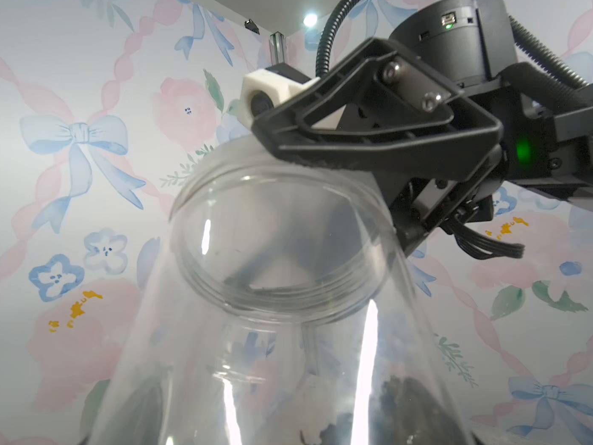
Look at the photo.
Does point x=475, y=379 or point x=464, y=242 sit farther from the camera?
The more distant is point x=475, y=379.
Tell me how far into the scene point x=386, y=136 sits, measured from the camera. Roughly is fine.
Depth: 9 cm.
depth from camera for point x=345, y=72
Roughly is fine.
11 cm, roughly.
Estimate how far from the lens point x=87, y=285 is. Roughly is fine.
It's 43 cm away.
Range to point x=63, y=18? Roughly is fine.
43 cm.
